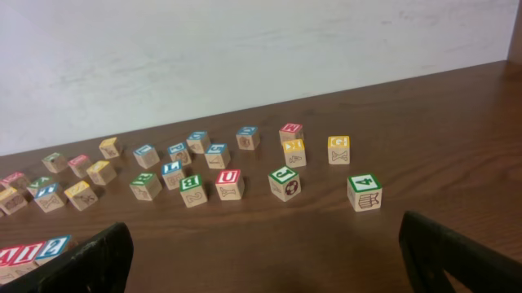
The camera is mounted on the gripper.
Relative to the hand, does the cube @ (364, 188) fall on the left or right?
Right

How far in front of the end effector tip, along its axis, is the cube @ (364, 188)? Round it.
About 18 centimeters

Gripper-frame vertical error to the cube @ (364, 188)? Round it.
Down 10 centimeters

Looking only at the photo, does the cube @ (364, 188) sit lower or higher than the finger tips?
Higher

